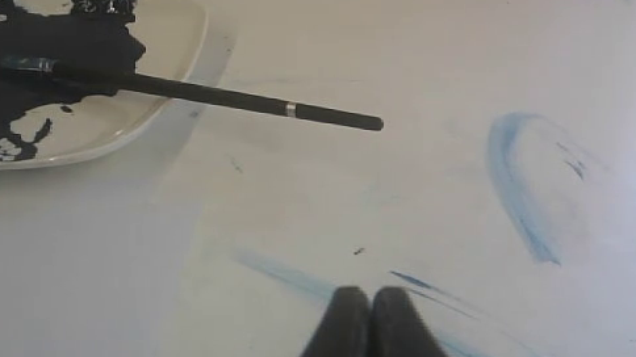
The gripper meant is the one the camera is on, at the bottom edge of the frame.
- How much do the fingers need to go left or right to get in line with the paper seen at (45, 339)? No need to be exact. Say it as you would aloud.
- Left by fourteen centimetres.
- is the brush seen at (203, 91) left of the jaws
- Yes.
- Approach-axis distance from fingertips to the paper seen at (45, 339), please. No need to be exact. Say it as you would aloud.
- Fifteen centimetres.
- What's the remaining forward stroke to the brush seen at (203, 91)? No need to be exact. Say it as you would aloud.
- Thirty centimetres.
